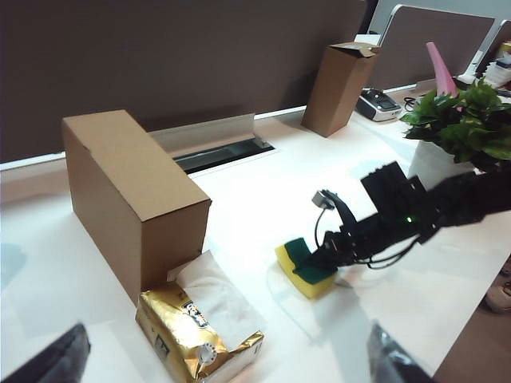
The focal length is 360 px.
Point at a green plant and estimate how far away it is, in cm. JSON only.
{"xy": [469, 124], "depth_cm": 80.4}
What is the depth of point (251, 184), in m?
0.798
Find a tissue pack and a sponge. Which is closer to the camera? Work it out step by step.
Tissue pack: at (194, 354), depth: about 40.6 cm
Sponge: at (311, 281), depth: about 58.2 cm
Compare the depths: 40.6 < 58.2
Closer to the camera: tissue pack
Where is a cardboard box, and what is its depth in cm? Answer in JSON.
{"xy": [142, 211], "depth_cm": 39.9}
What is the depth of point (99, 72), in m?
0.645
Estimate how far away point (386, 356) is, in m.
0.084
